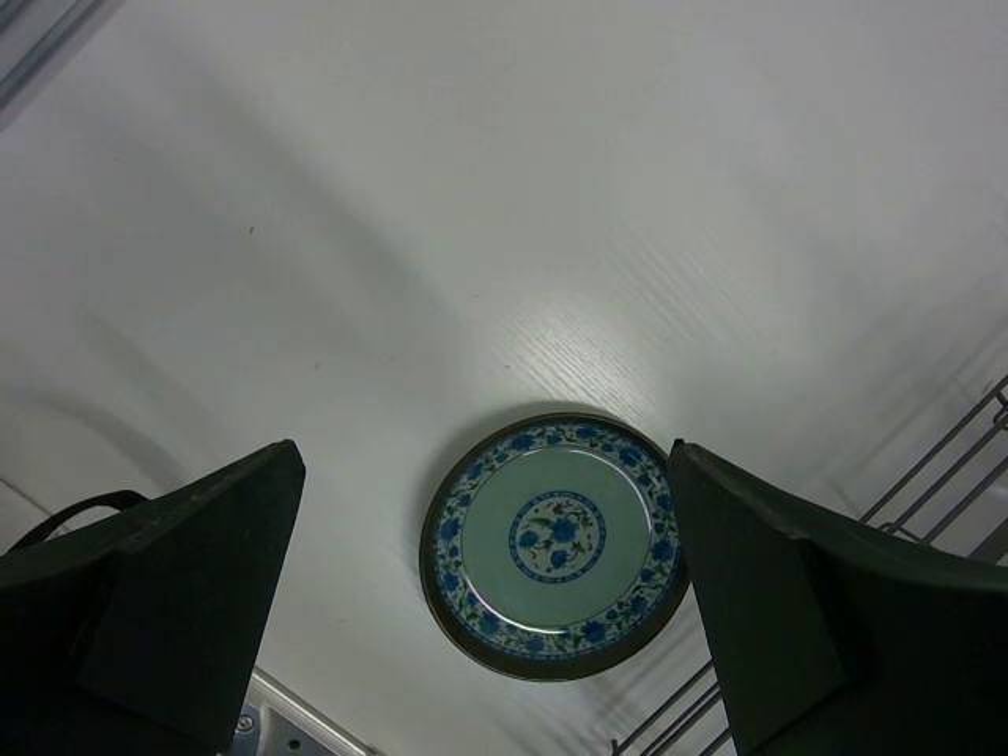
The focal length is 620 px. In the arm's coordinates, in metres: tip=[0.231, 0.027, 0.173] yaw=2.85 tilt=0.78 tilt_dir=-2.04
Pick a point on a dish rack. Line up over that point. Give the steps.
Dish rack: at (904, 523)
Where the gripper would land: (435, 378)
Error right in the picture ≈ 0.279 m
Error up in the picture ≈ -0.094 m
Picture right, in the arm's axes = (cos(yaw), sin(yaw)) = (cos(2.85), sin(2.85)) = (-0.958, 0.287)
Picture up, in the arm's axes = (-sin(yaw), cos(yaw)) = (-0.287, -0.958)
Move = error right × picture right + error up × picture up = 0.279 × (-0.958, 0.287) + (-0.094) × (-0.287, -0.958) = (-0.240, 0.170) m
Goal = tip + move = (0.231, 0.027) + (-0.240, 0.170) = (-0.009, 0.197) m
Distance to move = √((-0.240)² + 0.170²) = 0.294 m
Already lined up (within 0.02 m)? 0.294 ≥ 0.02, so no
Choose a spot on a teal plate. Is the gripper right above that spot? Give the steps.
Teal plate: at (555, 567)
Where the gripper would land: (435, 378)
Error right in the picture ≈ 0.063 m
Error up in the picture ≈ -0.106 m
Picture right, in the arm's axes = (cos(yaw), sin(yaw)) = (cos(2.85), sin(2.85)) = (-0.958, 0.287)
Picture up, in the arm's axes = (-sin(yaw), cos(yaw)) = (-0.287, -0.958)
Move = error right × picture right + error up × picture up = 0.063 × (-0.958, 0.287) + (-0.106) × (-0.287, -0.958) = (-0.030, 0.120) m
Goal = tip + move = (0.231, 0.027) + (-0.030, 0.120) = (0.201, 0.147) m
Distance to move = √((-0.030)² + 0.120²) = 0.124 m
Lined up (within 0.02 m)? 0.124 ≥ 0.02, so no
